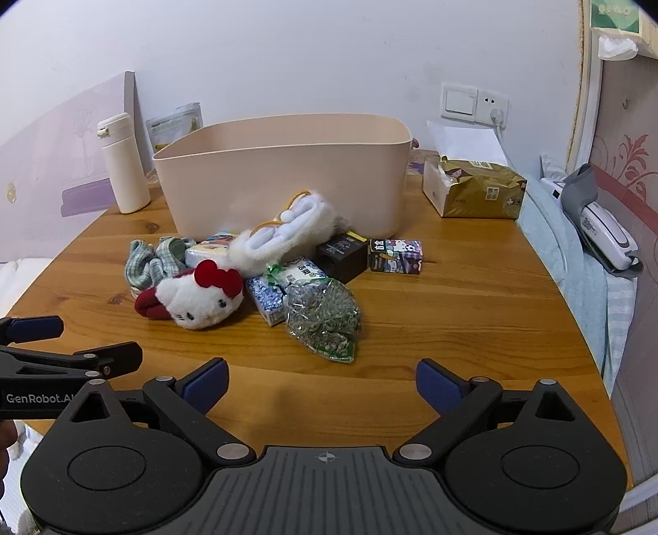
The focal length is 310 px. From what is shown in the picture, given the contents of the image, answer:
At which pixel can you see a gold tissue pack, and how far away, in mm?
(478, 189), 368 mm

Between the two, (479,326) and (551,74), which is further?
(551,74)

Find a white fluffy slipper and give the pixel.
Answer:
(288,239)

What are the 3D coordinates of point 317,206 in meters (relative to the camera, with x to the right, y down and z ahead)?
(-0.010, -0.053, 0.263)

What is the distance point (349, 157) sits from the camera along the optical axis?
0.271m

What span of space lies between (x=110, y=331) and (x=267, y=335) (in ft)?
0.546

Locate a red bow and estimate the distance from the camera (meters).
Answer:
(207,273), 0.224 meters

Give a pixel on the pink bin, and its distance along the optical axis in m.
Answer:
[288, 177], 0.285 m

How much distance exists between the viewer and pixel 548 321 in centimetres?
23.9

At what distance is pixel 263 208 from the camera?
311 mm

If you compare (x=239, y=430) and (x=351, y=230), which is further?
(x=351, y=230)

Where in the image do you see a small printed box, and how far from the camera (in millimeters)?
[395, 256], 292 millimeters

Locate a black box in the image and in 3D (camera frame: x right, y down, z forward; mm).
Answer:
[342, 256], at (11, -10, 274)

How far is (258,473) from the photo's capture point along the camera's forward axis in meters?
0.047

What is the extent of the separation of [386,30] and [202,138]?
1.548 feet

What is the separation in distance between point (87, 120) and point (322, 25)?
0.681 m

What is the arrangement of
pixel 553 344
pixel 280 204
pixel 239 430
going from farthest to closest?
pixel 280 204 > pixel 553 344 > pixel 239 430

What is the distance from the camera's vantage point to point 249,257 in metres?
0.248

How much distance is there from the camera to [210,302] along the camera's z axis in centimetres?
22.6

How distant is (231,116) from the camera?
679mm

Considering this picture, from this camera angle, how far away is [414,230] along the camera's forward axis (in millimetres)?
368

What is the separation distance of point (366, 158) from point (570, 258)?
0.369m

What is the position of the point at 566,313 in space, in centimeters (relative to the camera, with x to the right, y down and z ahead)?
(24.4, 4.2, 24.6)
